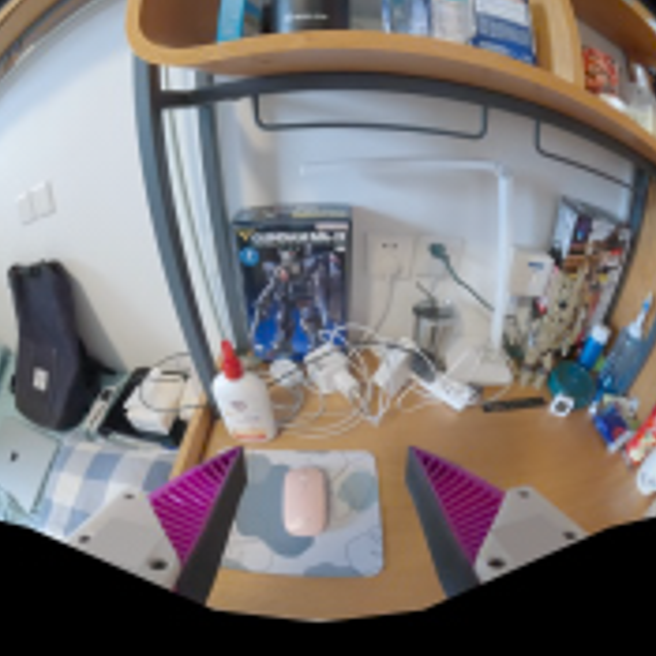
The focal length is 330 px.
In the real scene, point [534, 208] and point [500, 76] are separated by forty centimetres, point to point.
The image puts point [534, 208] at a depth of fifty-two centimetres.
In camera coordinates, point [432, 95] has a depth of thirty-two centimetres.
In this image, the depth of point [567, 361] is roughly sixty-one centimetres.
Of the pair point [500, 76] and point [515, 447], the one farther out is point [515, 447].
